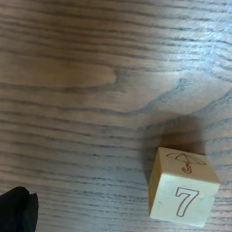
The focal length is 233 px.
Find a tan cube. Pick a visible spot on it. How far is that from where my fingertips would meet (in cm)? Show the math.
Where the fingertips would meet: at (134, 201), depth ≈ 9.5 cm
Tan cube: at (185, 186), depth ≈ 11.4 cm
Forward = object depth - fingertip depth = 11.4 - 9.5 = 1.9 cm
Right of the fingertips ≈ 2.5 cm
Down from the fingertips ≈ 0.0 cm
Total distance = sqrt(forward^2 + right^2 + down^2) = sqrt(1.9^2 + 2.5^2 + 0.0^2) = 3.1 cm
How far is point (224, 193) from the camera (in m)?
0.150
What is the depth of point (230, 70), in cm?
12.5
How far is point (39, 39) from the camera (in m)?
0.124
